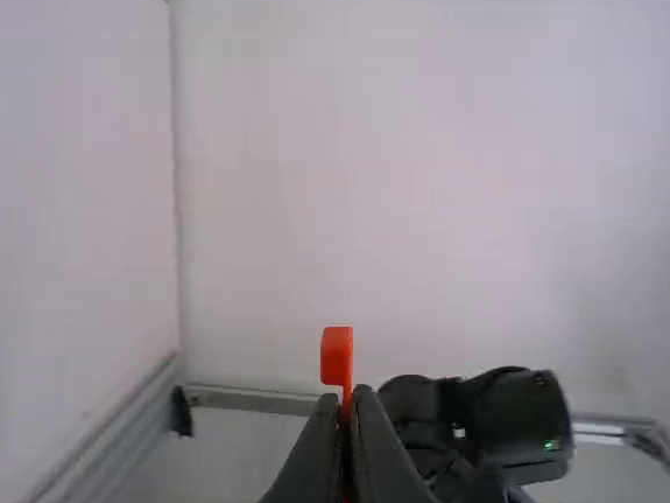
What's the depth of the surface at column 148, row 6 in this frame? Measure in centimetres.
Somewhere near 76.9 centimetres.
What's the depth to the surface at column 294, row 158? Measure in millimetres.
The surface at column 294, row 158 sits about 883 millimetres away.
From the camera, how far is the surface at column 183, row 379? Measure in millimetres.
963 millimetres, roughly.
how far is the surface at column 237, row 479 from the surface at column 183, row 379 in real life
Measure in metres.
The distance is about 0.288 metres.
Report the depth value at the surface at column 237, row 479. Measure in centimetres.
It's 105.6 centimetres away.
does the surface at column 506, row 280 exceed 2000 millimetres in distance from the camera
no
